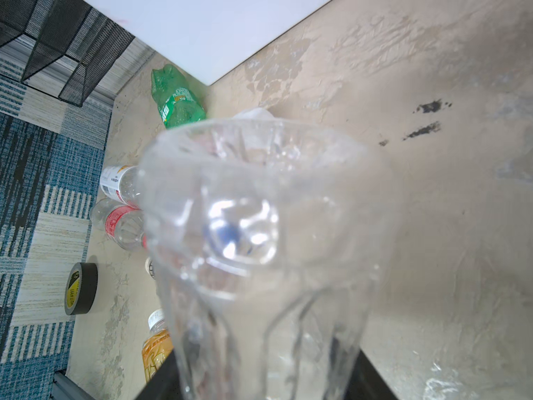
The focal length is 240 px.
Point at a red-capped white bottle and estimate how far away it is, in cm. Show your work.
Location: (117, 218)
Endpoints: (113, 239), (126, 205)
Size in pixels = sqrt((126 - 113)**2 + (239 - 205)**2) = 36 px
Physical size ~ 5.5 cm
Distance = focal length * physical size / size in pixels = 240 * 5.5 / 36 = 36.7 cm
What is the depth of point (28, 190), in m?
0.593
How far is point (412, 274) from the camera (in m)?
0.167
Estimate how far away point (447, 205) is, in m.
0.163
